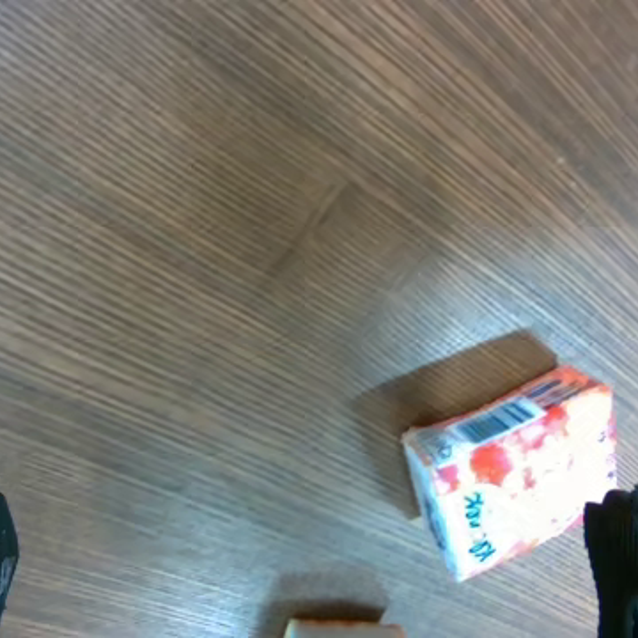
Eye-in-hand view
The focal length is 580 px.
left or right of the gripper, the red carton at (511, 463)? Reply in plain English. Hmm, right.
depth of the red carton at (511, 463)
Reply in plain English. About 0.194 metres from the camera.
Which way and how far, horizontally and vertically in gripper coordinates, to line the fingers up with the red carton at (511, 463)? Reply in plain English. It's 0.070 metres to the right and 0.056 metres down in the gripper's frame.
